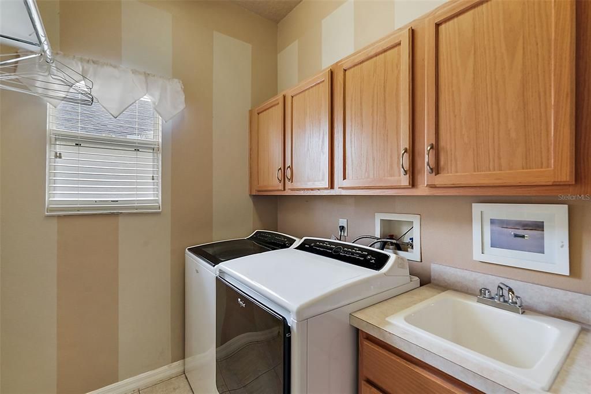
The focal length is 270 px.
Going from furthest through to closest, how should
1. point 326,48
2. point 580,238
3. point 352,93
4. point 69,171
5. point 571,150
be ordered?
point 326,48 > point 69,171 > point 352,93 > point 580,238 > point 571,150

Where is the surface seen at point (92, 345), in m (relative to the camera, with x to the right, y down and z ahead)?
(-1.33, 0.98, 1.75)

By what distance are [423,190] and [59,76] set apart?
2.09m

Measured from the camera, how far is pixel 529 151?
85 cm

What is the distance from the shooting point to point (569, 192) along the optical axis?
79 centimetres

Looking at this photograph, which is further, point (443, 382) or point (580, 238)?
point (580, 238)

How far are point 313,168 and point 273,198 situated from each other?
0.95 metres

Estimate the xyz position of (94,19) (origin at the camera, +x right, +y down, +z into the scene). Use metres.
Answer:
(-1.29, -1.14, 1.72)

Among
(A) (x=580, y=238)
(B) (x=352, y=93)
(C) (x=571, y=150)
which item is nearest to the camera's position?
(C) (x=571, y=150)

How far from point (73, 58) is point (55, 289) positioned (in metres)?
1.40

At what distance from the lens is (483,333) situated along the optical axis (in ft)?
3.70

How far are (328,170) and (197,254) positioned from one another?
106 centimetres

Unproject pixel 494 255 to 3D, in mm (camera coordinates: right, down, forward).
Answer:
(892, 262, 1192)

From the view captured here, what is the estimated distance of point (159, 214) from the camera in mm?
1962

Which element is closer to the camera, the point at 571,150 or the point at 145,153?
the point at 571,150

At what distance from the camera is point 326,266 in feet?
4.45

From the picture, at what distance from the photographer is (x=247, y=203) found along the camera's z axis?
7.78ft

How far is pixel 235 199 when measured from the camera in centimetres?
230

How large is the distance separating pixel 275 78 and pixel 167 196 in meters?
1.48

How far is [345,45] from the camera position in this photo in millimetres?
1863

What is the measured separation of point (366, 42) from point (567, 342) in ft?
5.73

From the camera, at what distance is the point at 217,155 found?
86.7 inches

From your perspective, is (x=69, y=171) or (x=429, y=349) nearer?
(x=429, y=349)
